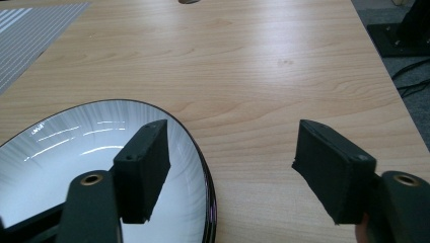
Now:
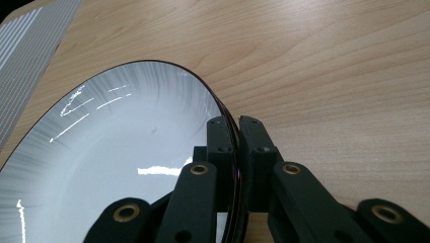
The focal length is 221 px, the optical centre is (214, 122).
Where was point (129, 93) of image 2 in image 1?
[118, 128]
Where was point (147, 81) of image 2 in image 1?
[137, 120]
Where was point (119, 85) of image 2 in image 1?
[109, 118]
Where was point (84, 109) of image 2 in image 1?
[69, 133]
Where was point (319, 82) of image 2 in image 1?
[282, 149]
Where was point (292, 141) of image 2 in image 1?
[254, 196]
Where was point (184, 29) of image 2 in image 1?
[175, 73]
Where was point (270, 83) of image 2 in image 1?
[243, 141]
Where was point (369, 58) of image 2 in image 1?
hidden
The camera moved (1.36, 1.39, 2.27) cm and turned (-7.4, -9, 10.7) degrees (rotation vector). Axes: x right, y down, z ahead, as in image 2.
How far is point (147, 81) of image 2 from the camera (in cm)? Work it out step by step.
Match in image 1: (137, 120)
Lens distortion: small
With the camera's turn undone = (137, 120) rotated by (7.4, 9, -10.7) degrees = (172, 103)
Disparity in x = 172 - 147 = 25 px
Pixels from centre = 172 - 214 = -42 px
Depth = (focal length * move right - pixels from centre * move ahead) / disparity = (221 * 1.36 - (-42) * 2.27) / 25 = (300.56 - (-95.34)) / 25 = 395.9 / 25 = 15.8 cm
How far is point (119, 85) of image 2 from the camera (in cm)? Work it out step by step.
Match in image 1: (109, 118)
Lens distortion: small
With the camera's turn undone = (109, 118) rotated by (7.4, 9, -10.7) degrees = (147, 106)
Disparity in x = 147 - 119 = 28 px
Pixels from centre = 147 - 214 = -67 px
Depth = (focal length * move right - pixels from centre * move ahead) / disparity = (221 * 1.36 - (-67) * 2.27) / 28 = (300.56 - (-152.09)) / 28 = 452.65 / 28 = 16.2 cm
